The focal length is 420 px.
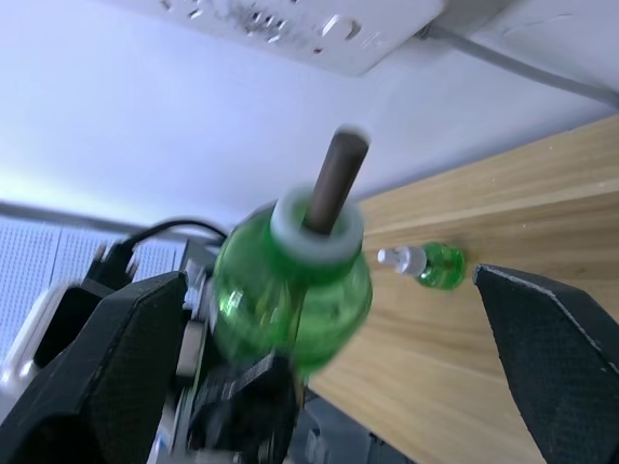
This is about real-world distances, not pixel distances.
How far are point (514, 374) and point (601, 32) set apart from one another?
0.819ft

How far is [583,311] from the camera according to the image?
7.3 centimetres

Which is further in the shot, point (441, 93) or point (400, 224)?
point (400, 224)

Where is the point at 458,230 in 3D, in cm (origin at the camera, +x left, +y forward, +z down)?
(-14.2, 40.6, -0.1)

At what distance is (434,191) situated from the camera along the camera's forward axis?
0.453 meters

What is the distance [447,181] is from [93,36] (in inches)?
13.55

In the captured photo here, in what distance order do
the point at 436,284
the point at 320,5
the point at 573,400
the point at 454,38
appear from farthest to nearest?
the point at 436,284, the point at 454,38, the point at 320,5, the point at 573,400

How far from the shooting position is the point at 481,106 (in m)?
0.363

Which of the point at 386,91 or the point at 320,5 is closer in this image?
the point at 320,5

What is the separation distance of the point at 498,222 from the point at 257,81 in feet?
0.778

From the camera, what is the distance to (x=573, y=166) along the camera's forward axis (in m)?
0.304

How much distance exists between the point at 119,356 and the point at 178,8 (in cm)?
20.2

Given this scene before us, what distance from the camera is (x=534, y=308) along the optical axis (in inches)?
3.18

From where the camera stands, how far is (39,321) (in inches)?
7.25

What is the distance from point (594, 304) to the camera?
0.249 ft

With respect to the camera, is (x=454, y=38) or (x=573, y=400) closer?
(x=573, y=400)

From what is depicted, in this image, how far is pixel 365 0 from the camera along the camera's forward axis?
0.617 ft

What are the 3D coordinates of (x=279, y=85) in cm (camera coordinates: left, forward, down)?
(2.6, 36.5, -12.6)

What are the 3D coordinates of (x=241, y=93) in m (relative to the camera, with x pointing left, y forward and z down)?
(0.062, 0.387, -0.127)

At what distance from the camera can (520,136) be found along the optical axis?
0.404 meters

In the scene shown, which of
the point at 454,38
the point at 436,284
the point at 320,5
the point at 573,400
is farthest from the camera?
the point at 436,284

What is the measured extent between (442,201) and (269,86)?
207mm

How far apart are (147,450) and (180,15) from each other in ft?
0.696
